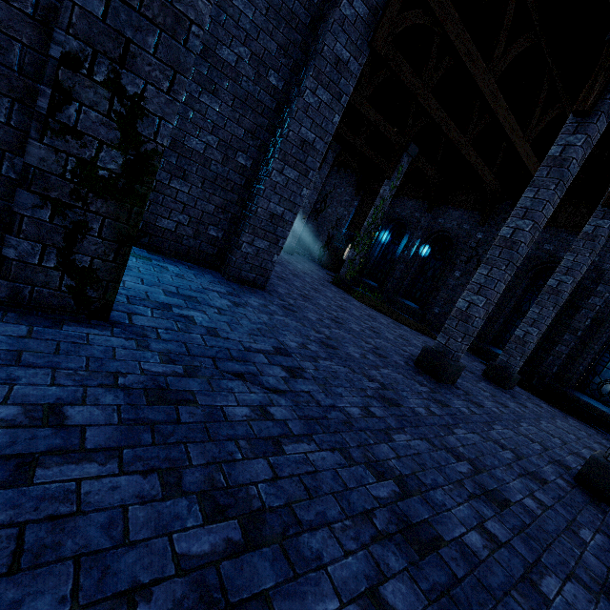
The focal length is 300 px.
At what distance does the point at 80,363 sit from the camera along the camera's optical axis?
228 centimetres

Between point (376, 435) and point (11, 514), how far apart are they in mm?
2819

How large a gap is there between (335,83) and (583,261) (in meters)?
7.87

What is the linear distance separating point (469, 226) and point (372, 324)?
899 cm

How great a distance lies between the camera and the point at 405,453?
124 inches

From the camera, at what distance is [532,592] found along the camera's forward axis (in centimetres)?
216

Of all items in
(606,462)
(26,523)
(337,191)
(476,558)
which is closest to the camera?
(26,523)

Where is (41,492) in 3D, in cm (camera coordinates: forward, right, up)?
(141, -122, -86)

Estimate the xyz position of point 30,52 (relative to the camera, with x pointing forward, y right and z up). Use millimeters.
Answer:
(2203, -1979, 1821)

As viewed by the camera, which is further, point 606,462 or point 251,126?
point 251,126

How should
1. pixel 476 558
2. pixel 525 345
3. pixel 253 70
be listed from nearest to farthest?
pixel 476 558, pixel 253 70, pixel 525 345

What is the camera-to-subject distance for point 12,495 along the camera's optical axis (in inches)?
53.1

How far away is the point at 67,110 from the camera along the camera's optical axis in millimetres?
2215

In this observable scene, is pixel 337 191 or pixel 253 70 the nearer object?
pixel 253 70

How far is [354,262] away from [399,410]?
11093 millimetres

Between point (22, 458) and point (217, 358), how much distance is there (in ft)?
6.02

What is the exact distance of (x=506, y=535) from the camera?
8.62ft

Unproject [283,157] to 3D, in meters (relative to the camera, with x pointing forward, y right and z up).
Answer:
(5.98, -0.42, 2.89)

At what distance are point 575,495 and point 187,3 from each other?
6815 millimetres

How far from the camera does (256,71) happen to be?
558 cm

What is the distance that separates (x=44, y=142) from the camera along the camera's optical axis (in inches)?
87.6

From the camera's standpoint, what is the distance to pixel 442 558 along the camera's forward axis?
2086 millimetres

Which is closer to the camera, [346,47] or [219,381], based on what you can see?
[219,381]
